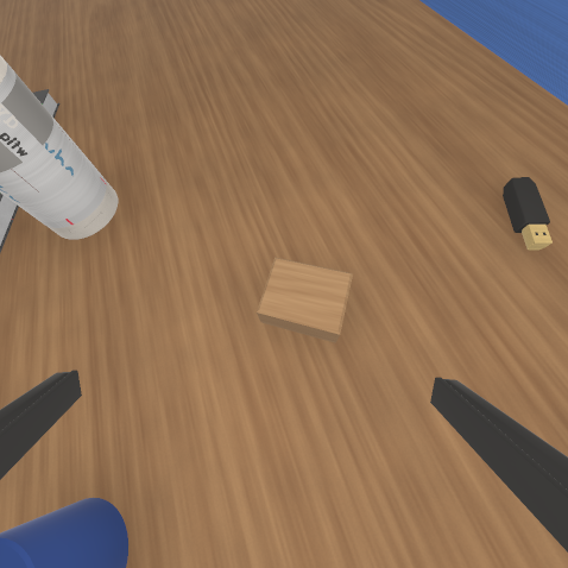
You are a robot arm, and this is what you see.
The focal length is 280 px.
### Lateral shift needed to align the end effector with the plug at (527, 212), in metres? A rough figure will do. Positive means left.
-0.15

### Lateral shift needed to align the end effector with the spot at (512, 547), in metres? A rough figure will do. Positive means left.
-0.10

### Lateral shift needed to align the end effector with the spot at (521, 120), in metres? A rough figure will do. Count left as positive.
-0.18

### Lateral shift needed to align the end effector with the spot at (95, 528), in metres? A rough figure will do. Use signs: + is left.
0.07

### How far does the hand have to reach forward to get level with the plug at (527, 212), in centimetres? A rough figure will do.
8

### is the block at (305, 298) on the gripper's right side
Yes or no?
yes

